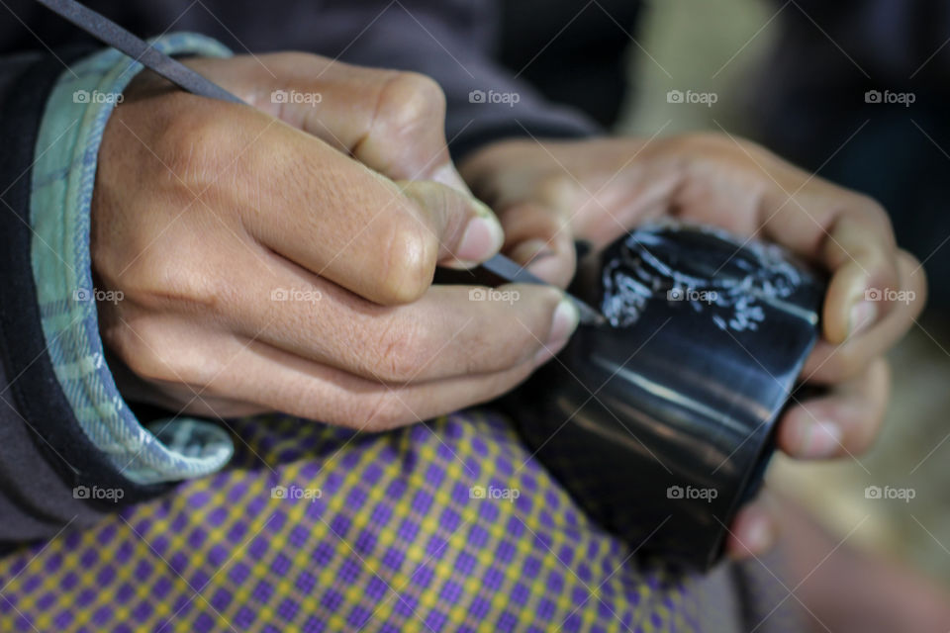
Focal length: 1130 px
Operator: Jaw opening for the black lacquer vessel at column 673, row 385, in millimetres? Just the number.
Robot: 61
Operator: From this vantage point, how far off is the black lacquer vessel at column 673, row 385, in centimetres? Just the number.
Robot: 30.9
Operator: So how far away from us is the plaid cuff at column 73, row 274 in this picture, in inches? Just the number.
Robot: 10.5
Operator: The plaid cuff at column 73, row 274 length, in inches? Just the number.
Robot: 4.0
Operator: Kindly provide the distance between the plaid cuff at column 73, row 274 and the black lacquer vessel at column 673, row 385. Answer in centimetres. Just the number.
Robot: 15.8
